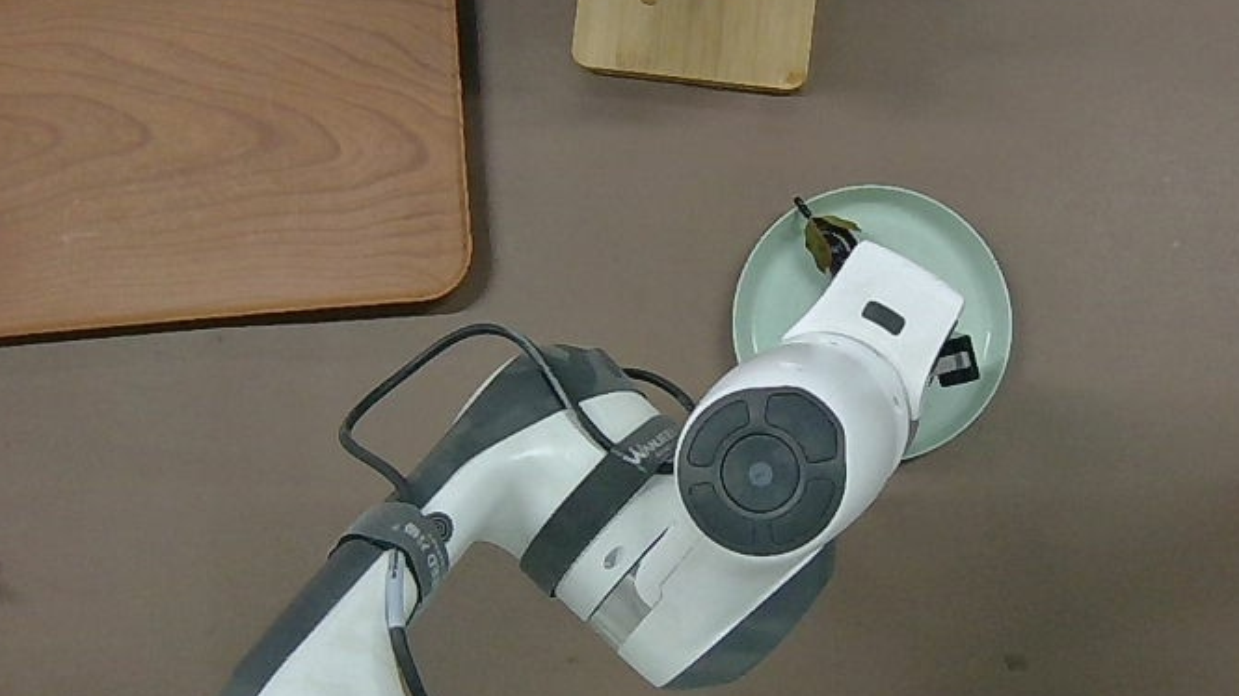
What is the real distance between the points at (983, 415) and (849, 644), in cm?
17.5
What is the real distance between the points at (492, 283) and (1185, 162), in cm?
48.0
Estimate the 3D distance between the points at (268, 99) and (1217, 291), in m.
0.651
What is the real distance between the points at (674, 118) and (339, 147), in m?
0.225
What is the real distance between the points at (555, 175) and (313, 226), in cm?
16.3
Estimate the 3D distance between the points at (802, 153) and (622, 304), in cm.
16.0
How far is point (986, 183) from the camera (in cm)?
87.0
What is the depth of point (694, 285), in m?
0.858
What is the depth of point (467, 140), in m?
0.855
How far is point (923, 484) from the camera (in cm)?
84.7
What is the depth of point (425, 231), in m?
0.850
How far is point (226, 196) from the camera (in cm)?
85.1
